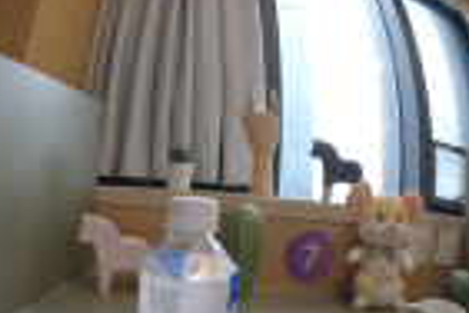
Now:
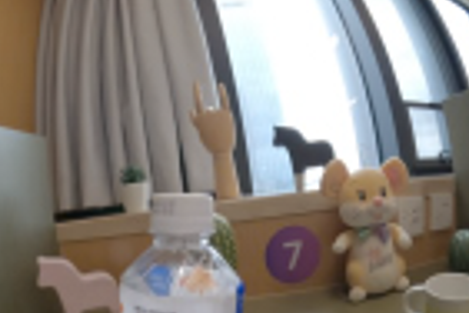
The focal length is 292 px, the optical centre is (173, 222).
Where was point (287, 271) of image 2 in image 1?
[302, 270]
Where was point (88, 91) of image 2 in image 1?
[144, 67]
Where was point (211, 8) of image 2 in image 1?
[271, 12]
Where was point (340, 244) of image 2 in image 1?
[353, 256]
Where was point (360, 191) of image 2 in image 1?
[380, 213]
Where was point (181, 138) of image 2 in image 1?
[224, 129]
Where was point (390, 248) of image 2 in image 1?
[396, 269]
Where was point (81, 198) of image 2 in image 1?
[120, 166]
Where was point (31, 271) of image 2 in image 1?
[73, 225]
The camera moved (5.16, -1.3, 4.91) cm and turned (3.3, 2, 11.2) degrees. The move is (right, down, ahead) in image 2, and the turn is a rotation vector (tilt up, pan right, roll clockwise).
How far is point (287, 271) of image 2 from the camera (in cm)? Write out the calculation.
Match in image 1: (302, 270)
Lens distortion: too large to triangulate
Depth by eye ≈ 54.6 cm
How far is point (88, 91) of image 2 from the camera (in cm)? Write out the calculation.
Match in image 1: (144, 67)
Lens distortion: too large to triangulate
Depth by eye ≈ 82.3 cm
